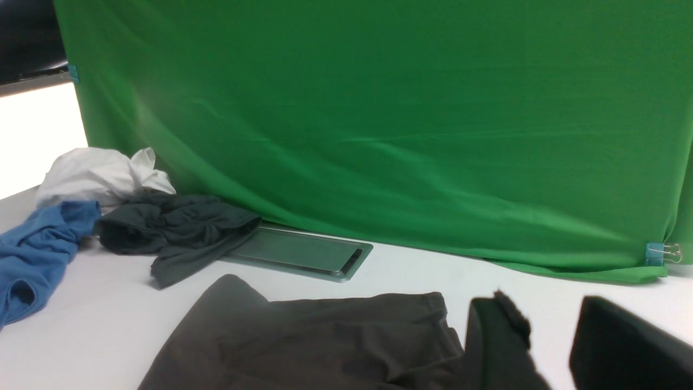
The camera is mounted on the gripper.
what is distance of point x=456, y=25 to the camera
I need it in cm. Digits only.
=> 63.7
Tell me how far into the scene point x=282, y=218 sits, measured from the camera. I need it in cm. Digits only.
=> 85.5
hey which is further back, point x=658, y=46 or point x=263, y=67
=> point x=263, y=67
